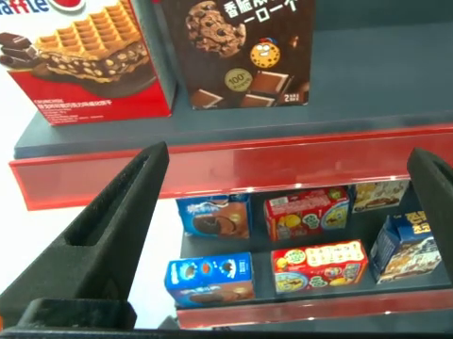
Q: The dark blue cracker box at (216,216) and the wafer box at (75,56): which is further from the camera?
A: The dark blue cracker box
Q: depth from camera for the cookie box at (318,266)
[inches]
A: 18.1 in
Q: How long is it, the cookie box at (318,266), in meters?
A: 0.142 m
